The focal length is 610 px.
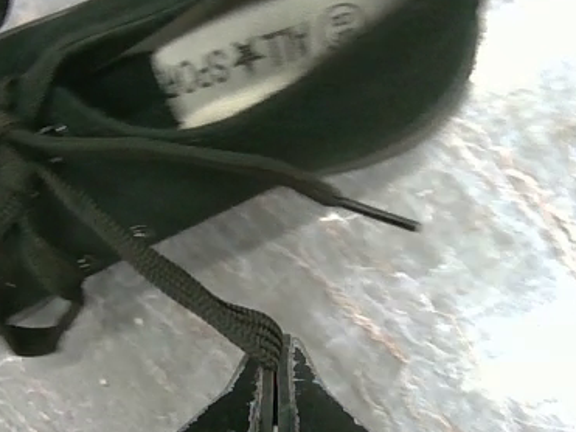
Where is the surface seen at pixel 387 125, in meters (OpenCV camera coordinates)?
(0.024, -0.022, 0.152)

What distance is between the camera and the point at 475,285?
18.0cm

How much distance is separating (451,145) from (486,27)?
0.035m

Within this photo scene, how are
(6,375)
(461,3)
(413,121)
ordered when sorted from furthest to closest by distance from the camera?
(6,375) → (413,121) → (461,3)

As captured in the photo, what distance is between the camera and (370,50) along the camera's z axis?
0.430ft

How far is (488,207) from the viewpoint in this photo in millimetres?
180

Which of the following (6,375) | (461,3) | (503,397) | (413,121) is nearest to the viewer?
(461,3)

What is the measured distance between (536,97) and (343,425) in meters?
0.126

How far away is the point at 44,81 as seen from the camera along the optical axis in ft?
0.463

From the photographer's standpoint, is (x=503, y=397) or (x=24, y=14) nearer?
(x=503, y=397)

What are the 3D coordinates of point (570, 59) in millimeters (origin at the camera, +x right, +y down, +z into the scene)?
(80, -44, 177)

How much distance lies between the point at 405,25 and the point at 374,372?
0.104m

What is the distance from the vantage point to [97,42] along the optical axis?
14.9 centimetres

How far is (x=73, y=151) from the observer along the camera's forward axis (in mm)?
140

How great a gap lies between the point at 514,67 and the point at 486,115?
0.015 metres

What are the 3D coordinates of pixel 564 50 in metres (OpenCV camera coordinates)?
(0.079, -0.047, 0.178)

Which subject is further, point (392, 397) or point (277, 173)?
point (392, 397)

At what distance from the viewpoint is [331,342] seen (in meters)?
0.189

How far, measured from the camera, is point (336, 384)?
189 mm

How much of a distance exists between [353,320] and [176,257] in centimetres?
6.2

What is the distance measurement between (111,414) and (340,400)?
8.1 cm

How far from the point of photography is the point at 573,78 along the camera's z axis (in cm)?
17.7

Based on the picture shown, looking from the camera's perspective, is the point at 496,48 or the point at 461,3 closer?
the point at 461,3
